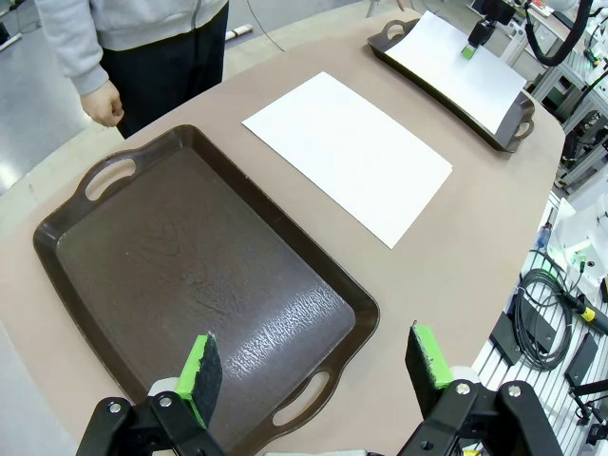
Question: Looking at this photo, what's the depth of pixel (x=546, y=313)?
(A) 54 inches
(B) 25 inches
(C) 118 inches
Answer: (B)

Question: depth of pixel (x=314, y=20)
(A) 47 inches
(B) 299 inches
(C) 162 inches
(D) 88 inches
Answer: (D)

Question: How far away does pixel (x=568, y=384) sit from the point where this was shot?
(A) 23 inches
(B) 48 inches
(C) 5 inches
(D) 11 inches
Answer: (A)

